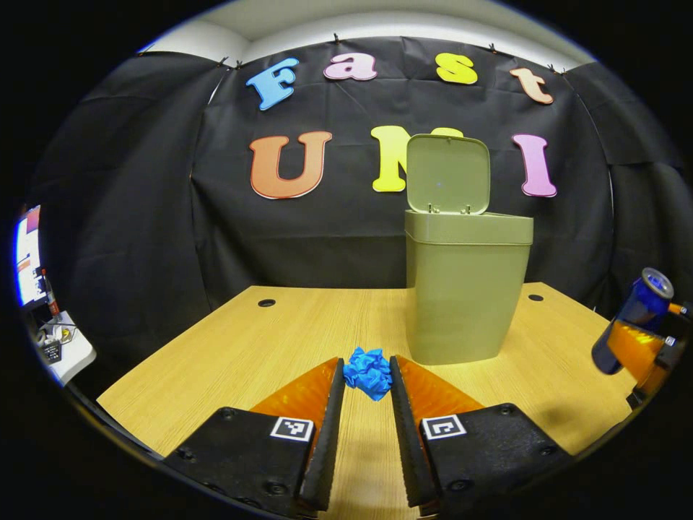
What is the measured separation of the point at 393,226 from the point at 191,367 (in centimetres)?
71.0

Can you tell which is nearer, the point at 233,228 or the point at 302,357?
the point at 302,357

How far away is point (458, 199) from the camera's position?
1.367 ft

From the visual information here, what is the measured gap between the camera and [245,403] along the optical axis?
0.768 ft

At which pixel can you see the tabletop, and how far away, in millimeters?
(234, 347), 372 millimeters

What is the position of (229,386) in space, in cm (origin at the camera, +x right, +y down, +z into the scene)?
(-18.0, 20.9, 26.4)

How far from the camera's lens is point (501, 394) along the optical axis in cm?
21.3

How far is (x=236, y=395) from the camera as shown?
0.247m

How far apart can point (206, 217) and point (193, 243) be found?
117 millimetres

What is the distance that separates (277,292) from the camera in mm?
670

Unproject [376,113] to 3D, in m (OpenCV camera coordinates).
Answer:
(0.094, -0.615, 0.684)

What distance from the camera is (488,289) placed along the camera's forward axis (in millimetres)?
271

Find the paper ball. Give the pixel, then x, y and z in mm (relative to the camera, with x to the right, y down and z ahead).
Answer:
(369,372), at (12, 74, 119)

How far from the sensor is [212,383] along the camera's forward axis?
0.261 meters

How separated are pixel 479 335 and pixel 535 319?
0.283 metres

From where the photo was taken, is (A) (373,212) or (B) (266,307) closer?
(B) (266,307)

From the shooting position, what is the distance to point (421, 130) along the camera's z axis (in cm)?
68.8

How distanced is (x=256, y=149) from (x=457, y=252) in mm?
789

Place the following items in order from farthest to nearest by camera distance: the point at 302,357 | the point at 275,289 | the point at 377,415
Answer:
the point at 275,289 > the point at 302,357 > the point at 377,415

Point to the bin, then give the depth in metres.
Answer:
(465,289), 0.275 metres
